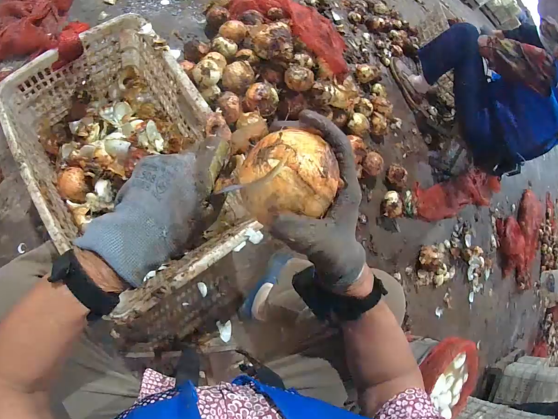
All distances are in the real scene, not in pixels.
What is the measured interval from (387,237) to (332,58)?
62.8 centimetres

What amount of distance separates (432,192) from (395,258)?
0.344 meters

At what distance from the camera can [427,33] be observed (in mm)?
1093

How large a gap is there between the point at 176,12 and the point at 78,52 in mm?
498

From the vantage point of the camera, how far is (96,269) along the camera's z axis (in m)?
0.188

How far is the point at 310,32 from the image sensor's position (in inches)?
30.36

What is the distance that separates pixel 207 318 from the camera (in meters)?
0.687

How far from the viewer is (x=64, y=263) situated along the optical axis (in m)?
0.180

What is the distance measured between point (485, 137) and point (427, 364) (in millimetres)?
1245

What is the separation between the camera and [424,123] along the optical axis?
1.121 m

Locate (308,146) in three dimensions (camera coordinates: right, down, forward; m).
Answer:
(0.024, -0.048, 0.217)

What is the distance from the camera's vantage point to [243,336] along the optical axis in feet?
2.359

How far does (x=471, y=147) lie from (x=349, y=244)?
138.6 cm

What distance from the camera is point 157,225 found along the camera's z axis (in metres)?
0.211

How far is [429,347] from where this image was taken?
0.649 m

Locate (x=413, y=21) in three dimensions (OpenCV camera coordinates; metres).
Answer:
(0.802, -1.014, 1.204)

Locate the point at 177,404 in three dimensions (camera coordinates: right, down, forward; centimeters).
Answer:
(-8.9, 19.1, 21.6)
